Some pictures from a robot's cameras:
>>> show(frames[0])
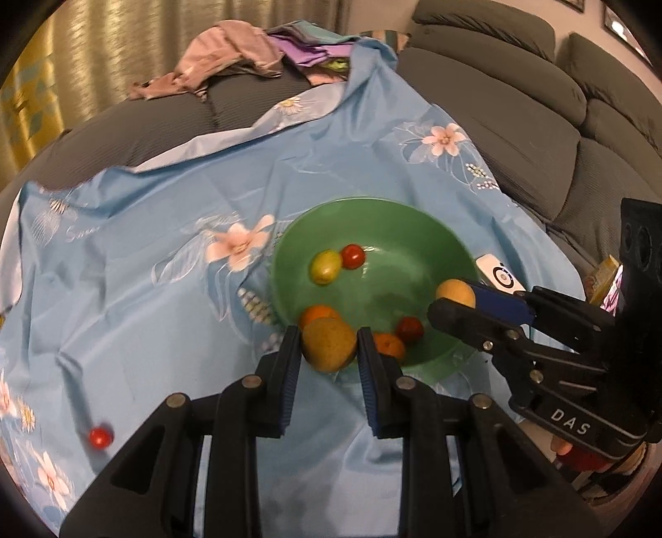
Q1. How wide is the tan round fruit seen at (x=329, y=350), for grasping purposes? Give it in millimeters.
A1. 24 mm

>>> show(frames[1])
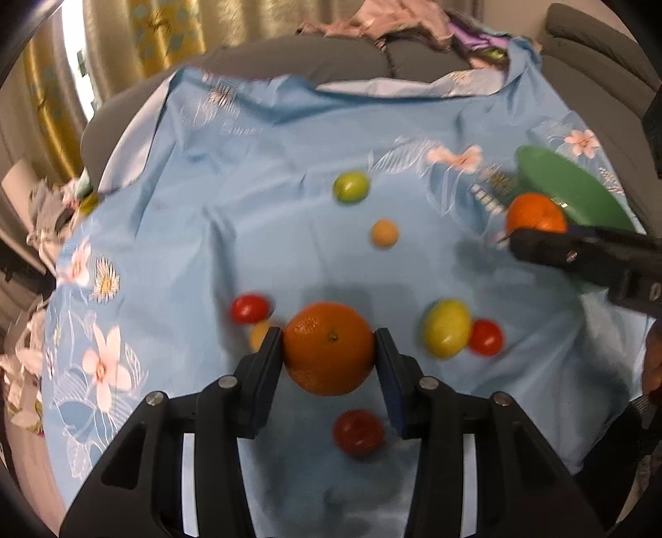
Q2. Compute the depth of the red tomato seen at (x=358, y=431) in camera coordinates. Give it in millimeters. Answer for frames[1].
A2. 121 mm

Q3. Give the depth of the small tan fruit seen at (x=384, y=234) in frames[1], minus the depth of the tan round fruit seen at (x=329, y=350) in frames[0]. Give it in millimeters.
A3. 118 mm

